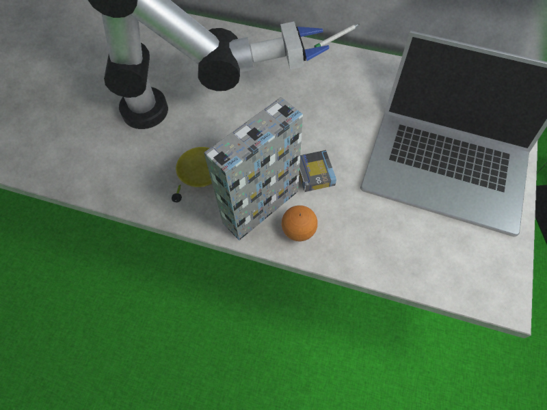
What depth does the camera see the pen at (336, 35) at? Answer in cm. around 95.4 centimetres
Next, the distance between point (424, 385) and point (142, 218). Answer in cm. around 109.9 centimetres
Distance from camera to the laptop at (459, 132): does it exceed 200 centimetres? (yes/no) no
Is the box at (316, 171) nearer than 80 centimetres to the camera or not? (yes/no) no
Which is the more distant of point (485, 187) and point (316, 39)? point (316, 39)
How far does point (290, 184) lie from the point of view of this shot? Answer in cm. around 95.8 centimetres
